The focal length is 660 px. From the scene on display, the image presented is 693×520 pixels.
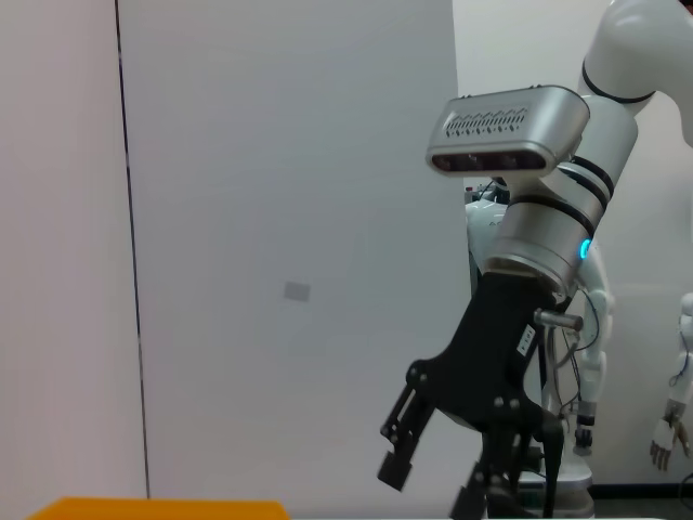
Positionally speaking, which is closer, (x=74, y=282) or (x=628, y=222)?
(x=74, y=282)

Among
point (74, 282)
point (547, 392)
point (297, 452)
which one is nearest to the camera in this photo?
point (74, 282)

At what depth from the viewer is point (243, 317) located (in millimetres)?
770

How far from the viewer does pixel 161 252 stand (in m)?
0.78

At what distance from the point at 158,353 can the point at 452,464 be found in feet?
1.19

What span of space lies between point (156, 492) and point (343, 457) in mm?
228

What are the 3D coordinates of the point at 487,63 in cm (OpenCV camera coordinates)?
(54.2, -73.0, 242.7)

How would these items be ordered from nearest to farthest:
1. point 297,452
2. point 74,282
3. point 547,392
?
1. point 74,282
2. point 297,452
3. point 547,392

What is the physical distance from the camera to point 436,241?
743 millimetres

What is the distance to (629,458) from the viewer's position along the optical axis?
2572mm

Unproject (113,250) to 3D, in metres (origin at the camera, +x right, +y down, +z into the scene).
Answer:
(-0.253, -0.013, 0.741)

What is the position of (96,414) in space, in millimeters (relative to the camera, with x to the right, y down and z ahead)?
(-255, 160, 700)

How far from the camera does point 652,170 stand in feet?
8.12

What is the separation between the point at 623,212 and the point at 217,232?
2.11m

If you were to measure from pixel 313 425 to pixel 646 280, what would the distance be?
2.11 meters

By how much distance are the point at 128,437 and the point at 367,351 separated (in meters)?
0.29

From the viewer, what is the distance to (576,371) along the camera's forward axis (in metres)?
2.25

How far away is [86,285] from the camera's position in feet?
2.27

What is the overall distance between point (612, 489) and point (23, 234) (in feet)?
8.50

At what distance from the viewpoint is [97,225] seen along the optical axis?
71.5 cm

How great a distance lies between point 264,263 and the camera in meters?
0.76

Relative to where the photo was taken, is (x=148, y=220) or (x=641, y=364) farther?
(x=641, y=364)
